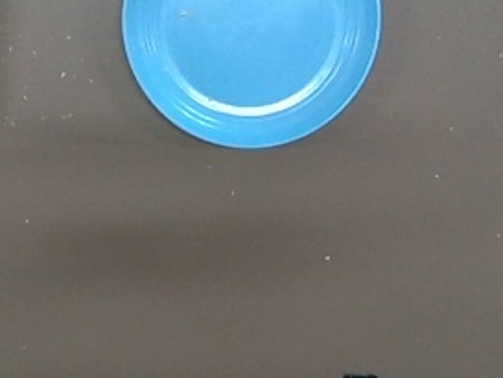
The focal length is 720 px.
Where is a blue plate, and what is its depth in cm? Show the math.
Pixel: (253, 2)
Endpoints: (124, 18), (380, 18)
Span in the image = 380 − 124 = 256 px
Real span ≈ 19.6 cm
Depth = focal length × real span ÷ span in the image = 720 × 19.6 ÷ 256 = 55.1 cm
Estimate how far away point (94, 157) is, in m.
0.591
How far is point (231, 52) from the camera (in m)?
0.569
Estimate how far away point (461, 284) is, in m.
0.613
